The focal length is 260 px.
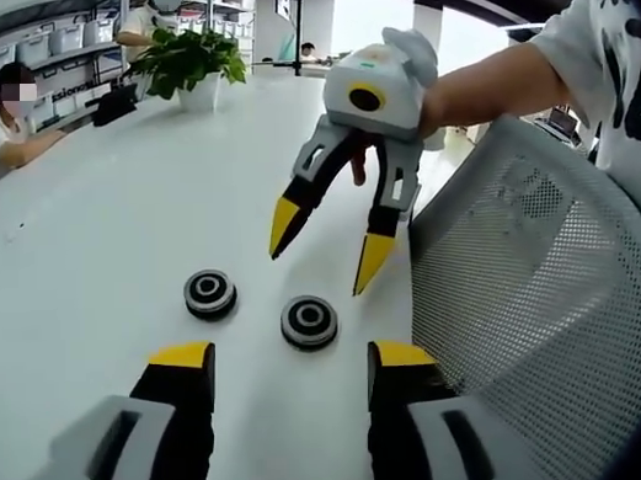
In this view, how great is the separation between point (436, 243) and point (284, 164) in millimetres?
266

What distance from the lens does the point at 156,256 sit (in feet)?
0.764

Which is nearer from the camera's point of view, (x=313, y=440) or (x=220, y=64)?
(x=313, y=440)

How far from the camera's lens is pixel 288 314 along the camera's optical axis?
18.7 centimetres

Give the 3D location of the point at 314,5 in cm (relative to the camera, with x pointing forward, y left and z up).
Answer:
(362.2, 1.5, 464.7)

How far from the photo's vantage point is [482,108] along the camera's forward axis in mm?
230

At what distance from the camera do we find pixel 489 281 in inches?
7.80

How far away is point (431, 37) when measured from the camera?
3.609 metres

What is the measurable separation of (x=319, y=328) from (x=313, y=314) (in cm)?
1.2

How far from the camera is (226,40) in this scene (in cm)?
60.0

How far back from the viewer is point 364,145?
8.58 inches

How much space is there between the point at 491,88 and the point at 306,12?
562.6cm

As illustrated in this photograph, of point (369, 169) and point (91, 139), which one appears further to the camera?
point (91, 139)

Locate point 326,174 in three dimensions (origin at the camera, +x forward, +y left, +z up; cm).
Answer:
(21.3, -0.5, 5.5)

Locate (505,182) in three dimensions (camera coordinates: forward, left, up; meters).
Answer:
(0.214, -0.191, 0.055)

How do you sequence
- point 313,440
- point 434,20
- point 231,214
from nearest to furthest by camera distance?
1. point 313,440
2. point 231,214
3. point 434,20

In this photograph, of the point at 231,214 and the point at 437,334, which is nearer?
the point at 437,334

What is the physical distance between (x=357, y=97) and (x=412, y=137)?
0.057 m

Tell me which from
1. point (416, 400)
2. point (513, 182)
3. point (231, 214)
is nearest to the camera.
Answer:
point (416, 400)

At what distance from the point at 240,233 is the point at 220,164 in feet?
0.622

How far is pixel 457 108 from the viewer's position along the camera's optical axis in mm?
237

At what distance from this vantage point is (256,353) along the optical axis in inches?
6.91

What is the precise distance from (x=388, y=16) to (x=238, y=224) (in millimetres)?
5542
